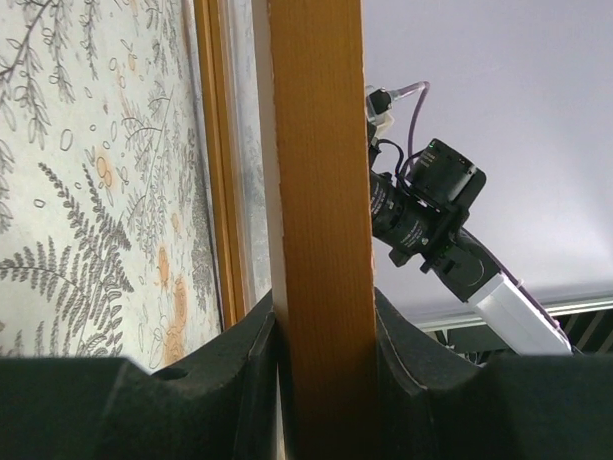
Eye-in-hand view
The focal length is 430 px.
Question: For the spot at <571, 227> and the spot at <226, 153>, whose distance to the camera is larger?
Answer: spot at <571, 227>

Question: Hey, which is nearer the camera, the spot at <348, 243> or the spot at <399, 303>?
Answer: spot at <348, 243>

Question: distance the spot at <571, 227> and the spot at <348, 243>
In meters, please. Round it. Leave out the unit.
Answer: 0.90

Question: Compare the spot at <225, 284> with the spot at <470, 28>: which one is closer to the camera?
Answer: spot at <225, 284>

Question: the depth at the spot at <113, 247>? In meters, please. Round it. Leave out the unit.
Answer: 0.17

